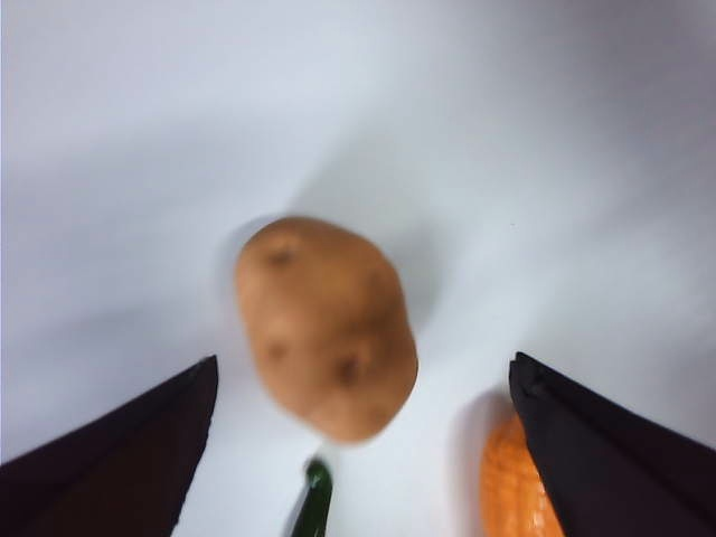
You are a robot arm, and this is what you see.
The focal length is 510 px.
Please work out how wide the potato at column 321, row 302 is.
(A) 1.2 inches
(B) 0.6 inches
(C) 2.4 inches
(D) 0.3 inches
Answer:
C
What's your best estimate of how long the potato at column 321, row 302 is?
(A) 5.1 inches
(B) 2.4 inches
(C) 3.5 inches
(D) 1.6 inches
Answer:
C
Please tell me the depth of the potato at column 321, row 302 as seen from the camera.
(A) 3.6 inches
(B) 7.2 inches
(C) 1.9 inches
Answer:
B
